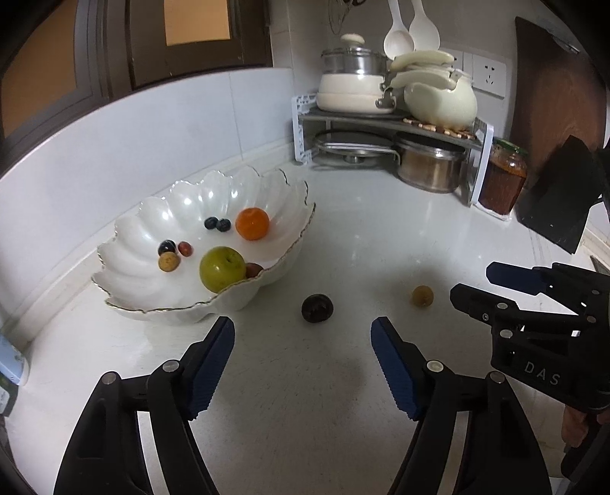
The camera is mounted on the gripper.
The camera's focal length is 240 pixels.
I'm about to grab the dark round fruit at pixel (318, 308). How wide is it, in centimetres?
3.0 centimetres.
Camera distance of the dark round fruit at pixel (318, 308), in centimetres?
20.6 centimetres.
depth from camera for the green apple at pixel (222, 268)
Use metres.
0.214 metres.
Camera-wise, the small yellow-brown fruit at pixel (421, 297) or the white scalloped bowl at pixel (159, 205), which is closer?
The small yellow-brown fruit.
